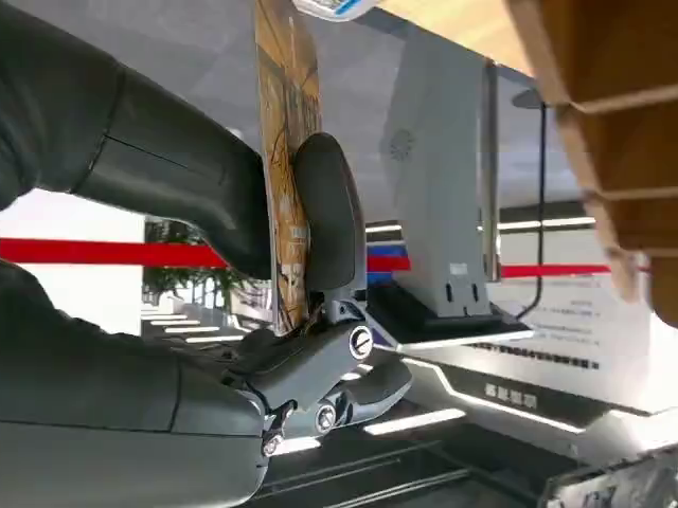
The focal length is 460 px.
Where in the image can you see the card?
(285, 159)

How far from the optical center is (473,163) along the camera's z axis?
50.86 inches

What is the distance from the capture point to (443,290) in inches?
47.50

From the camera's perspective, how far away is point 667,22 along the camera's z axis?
8.9cm

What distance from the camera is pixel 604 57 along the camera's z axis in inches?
3.80

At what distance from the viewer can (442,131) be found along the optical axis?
1248 millimetres

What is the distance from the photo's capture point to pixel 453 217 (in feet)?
4.10

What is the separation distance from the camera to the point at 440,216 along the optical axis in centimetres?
122.8
